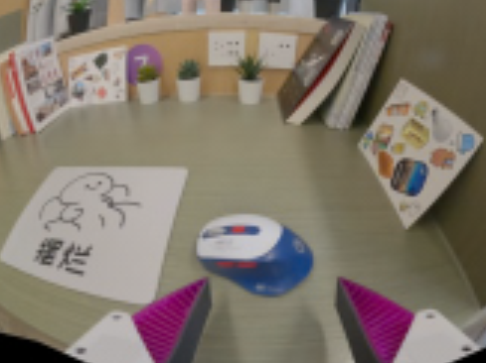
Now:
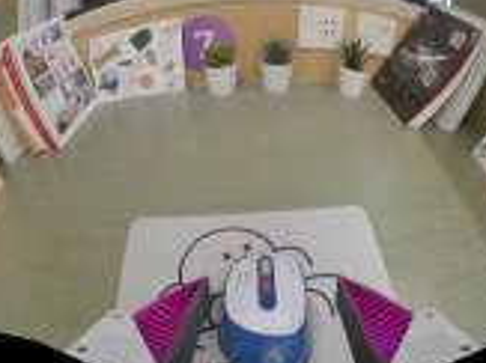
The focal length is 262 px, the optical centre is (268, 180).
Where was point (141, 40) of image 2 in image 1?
[101, 61]
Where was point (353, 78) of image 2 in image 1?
[249, 88]
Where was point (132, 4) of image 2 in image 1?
[99, 33]
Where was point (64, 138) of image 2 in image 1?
[40, 125]
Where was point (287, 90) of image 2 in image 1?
[197, 101]
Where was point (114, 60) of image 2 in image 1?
[83, 75]
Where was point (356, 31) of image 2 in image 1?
[258, 49]
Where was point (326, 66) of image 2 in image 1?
[234, 82]
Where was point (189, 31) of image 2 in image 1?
[132, 55]
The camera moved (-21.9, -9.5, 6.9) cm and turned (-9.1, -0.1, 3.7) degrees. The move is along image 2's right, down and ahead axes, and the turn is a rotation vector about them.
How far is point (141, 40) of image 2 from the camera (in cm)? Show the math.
Match in image 1: (101, 61)
Lens distortion: too large to triangulate
Depth by eye ≈ 40.5 cm
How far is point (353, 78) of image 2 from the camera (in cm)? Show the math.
Match in image 1: (249, 88)
Lens distortion: too large to triangulate
Depth by eye ≈ 44.4 cm
